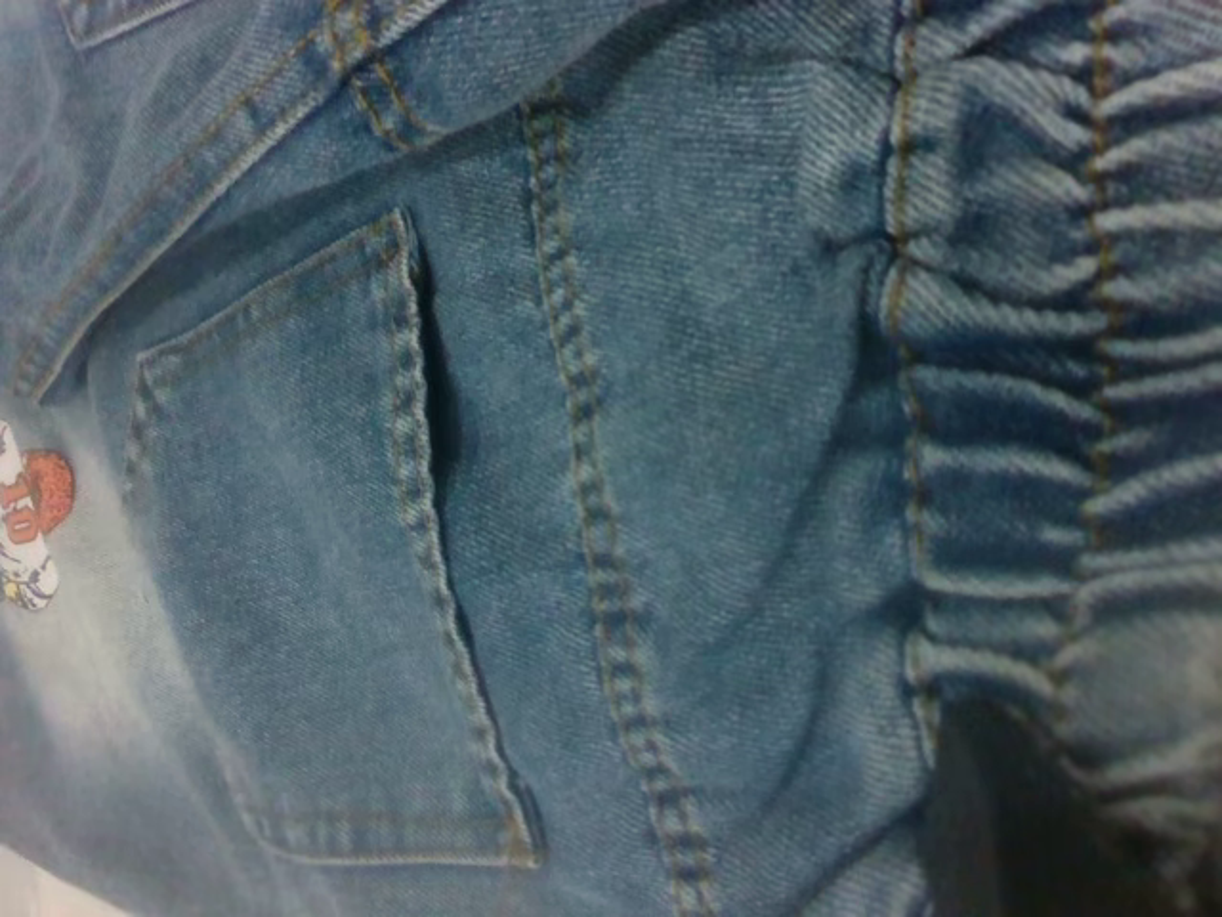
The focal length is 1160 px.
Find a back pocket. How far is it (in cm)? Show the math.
Pixel: (281, 482)
Edge pixels: (255, 290), (368, 860)
Span in the image = √((368 − 255)² + (860 − 290)²) = 581 px
Real span ≈ 12.0 cm
Depth = focal length × real span / span in the image = 1160 × 12.0 / 581 = 24.0 cm
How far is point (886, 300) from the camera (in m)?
0.134
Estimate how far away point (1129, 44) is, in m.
0.116
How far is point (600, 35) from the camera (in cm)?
15.3
